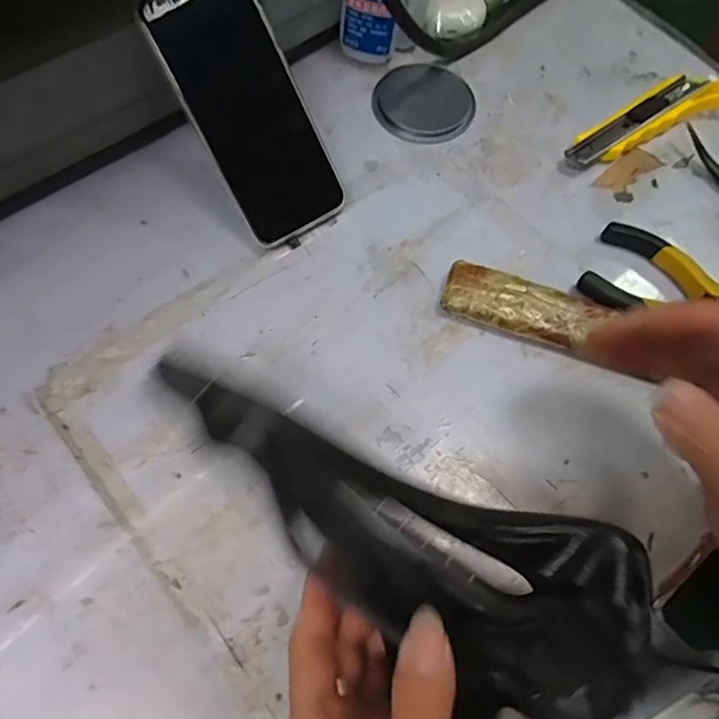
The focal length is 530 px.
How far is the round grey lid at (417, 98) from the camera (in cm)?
42.9
